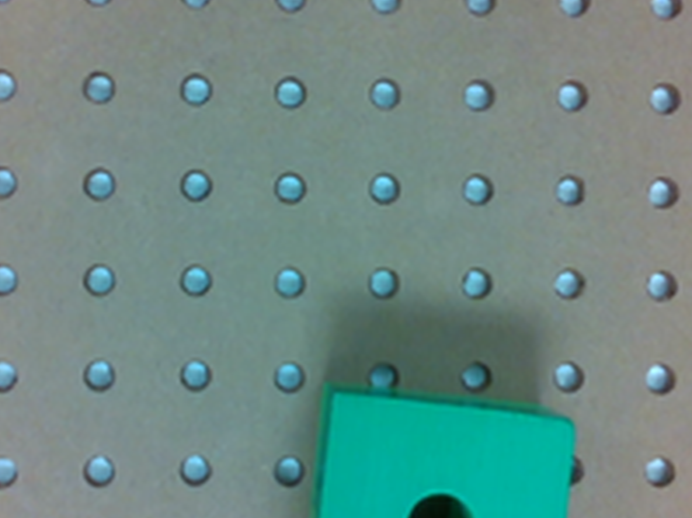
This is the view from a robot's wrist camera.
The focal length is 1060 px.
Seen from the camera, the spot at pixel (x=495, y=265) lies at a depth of 29 centimetres.
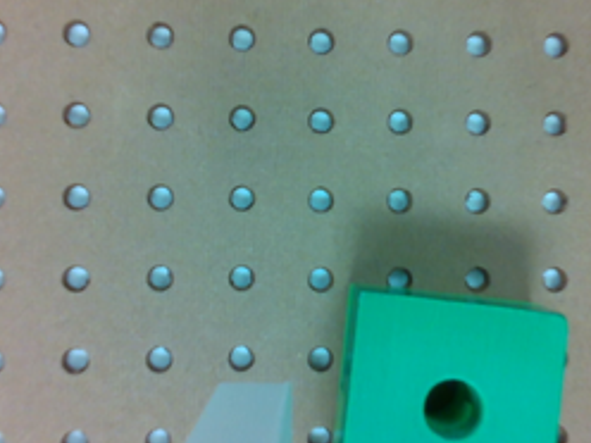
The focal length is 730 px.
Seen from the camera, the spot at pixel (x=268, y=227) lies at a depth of 23 centimetres.
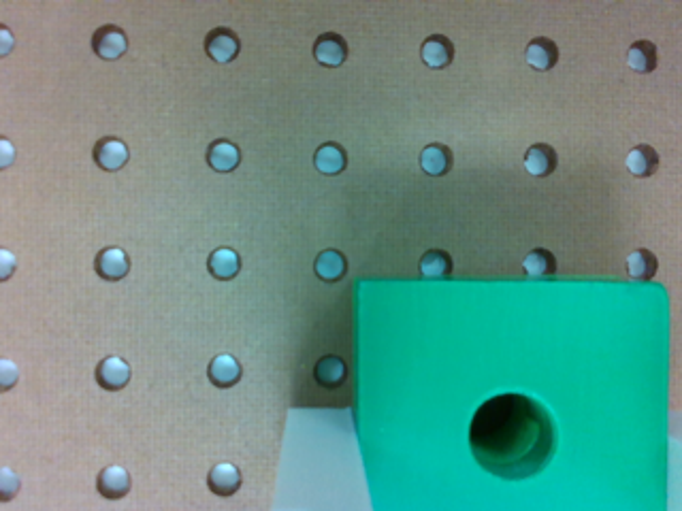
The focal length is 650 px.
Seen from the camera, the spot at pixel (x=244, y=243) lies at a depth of 15 centimetres.
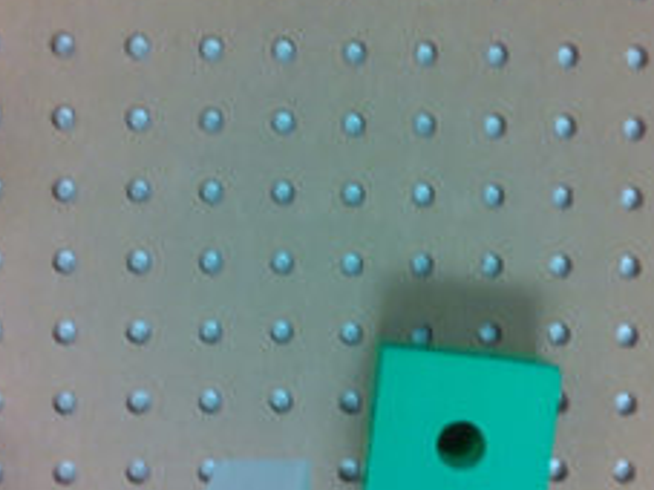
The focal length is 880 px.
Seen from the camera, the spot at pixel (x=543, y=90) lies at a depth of 32 centimetres.
